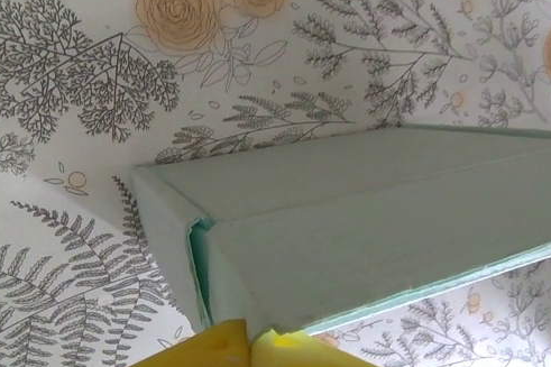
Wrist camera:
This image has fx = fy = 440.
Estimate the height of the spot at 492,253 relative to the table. 129 mm
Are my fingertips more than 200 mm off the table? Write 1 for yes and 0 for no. 0
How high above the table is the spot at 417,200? 102 mm
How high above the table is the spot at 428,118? 0 mm
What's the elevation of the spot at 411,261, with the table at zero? 124 mm
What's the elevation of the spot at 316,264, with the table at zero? 118 mm
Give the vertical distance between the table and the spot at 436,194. 102 mm
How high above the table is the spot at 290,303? 127 mm
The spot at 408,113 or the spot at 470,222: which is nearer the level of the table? The spot at 408,113
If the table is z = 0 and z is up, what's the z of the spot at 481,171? 96 mm
